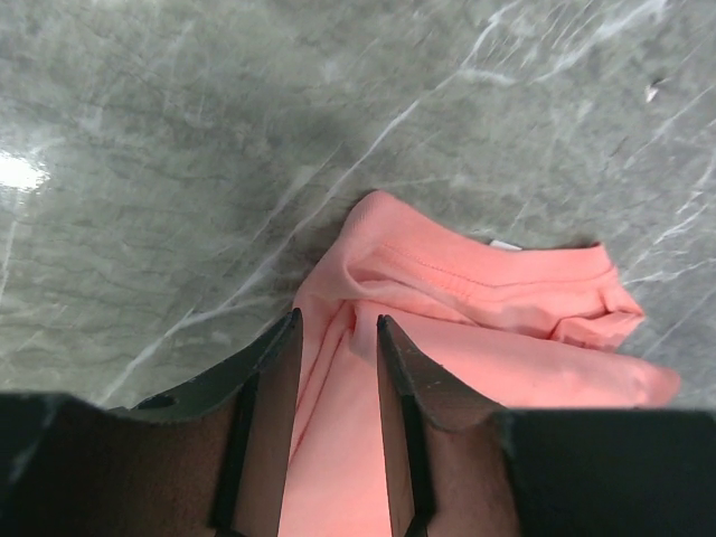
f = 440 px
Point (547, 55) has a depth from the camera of 18.6cm.
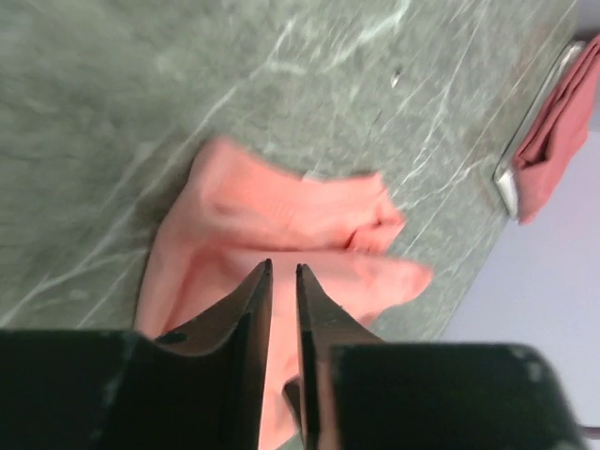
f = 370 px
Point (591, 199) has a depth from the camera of 69.8cm.
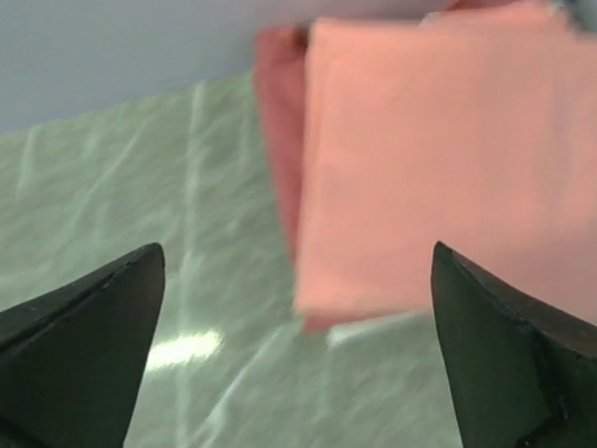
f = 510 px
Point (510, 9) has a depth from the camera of 39.1cm.
